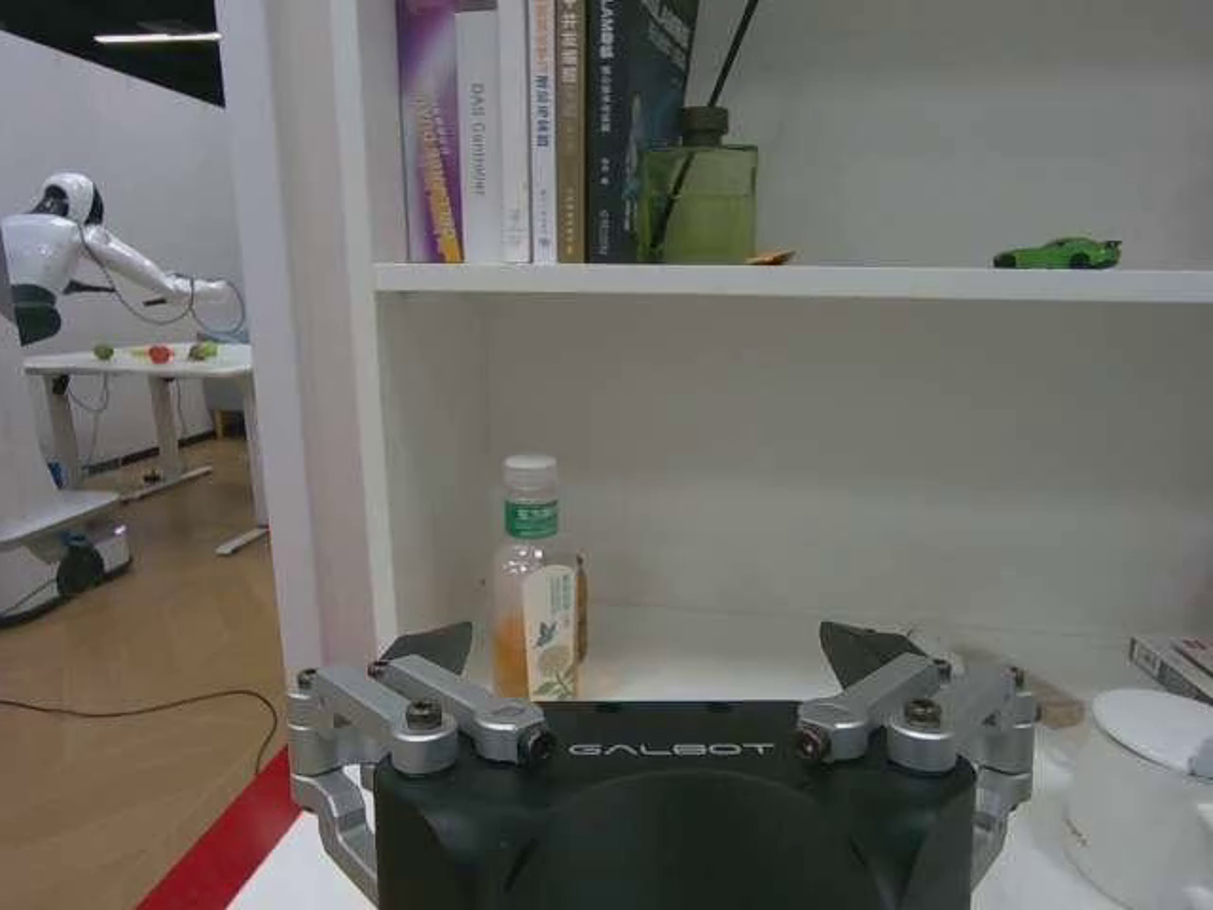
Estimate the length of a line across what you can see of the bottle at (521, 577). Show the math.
Actual size: about 6.2 cm
Edge pixels: (492, 578), (574, 576)
Size in the image = sqrt((574 - 492)^2 + (578 - 576)^2) = 82 px
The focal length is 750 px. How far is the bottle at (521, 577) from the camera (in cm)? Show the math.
Distance from the camera = focal length * actual size / size in the image = 750 * 6.2 / 82 = 56.7 cm
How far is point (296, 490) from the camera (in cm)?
82.4
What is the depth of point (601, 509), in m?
0.771
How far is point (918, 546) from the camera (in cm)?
72.8
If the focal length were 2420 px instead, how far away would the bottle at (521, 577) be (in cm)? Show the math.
Distance from the camera = focal length * actual size / size in the image = 2420 * 6.2 / 82 = 183.0 cm
